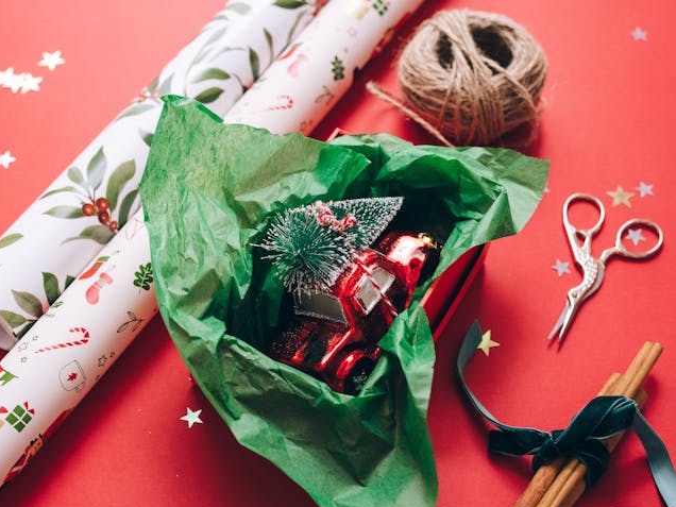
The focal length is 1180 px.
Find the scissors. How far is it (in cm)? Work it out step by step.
Position in the image: (593, 263)
Opposite edges: (550, 340), (632, 218)
Apparent size = √((632 - 550)² + (340 - 218)²) = 147 px
Physical size ≈ 8.4 cm
Depth = focal length · physical size / apparent size = 1180 · 8.4 / 147 = 67.4 cm
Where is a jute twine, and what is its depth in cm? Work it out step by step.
Position in the image: (471, 80)
Opposite edges: (369, 82), (539, 93)
Apparent size = √((539 - 369)² + (93 - 82)²) = 170 px
Physical size ≈ 10.0 cm
Depth = focal length · physical size / apparent size = 1180 · 10.0 / 170 = 69.4 cm
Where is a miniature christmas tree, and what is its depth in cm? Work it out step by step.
Position in the image: (324, 239)
Opposite edges: (274, 264), (402, 200)
Apparent size = √((402 - 274)² + (264 - 200)²) = 143 px
Physical size ≈ 7.0 cm
Depth = focal length · physical size / apparent size = 1180 · 7.0 / 143 = 57.8 cm
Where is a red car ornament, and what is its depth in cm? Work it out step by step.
Position in the image: (355, 311)
Opposite edges: (300, 369), (427, 235)
Apparent size = √((427 - 300)² + (369 - 235)²) = 185 px
Physical size ≈ 9.2 cm
Depth = focal length · physical size / apparent size = 1180 · 9.2 / 185 = 58.7 cm
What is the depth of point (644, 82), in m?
0.74
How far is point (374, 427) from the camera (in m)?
0.56
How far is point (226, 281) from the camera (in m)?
0.59
